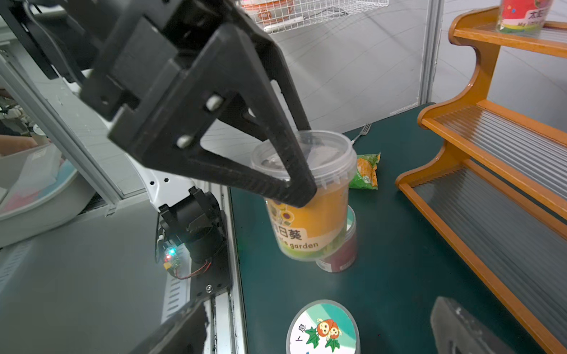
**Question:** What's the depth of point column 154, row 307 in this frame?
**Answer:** 45.5 cm

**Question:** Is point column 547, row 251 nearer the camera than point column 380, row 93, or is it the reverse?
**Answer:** point column 547, row 251

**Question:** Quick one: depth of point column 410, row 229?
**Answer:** 45.1 cm

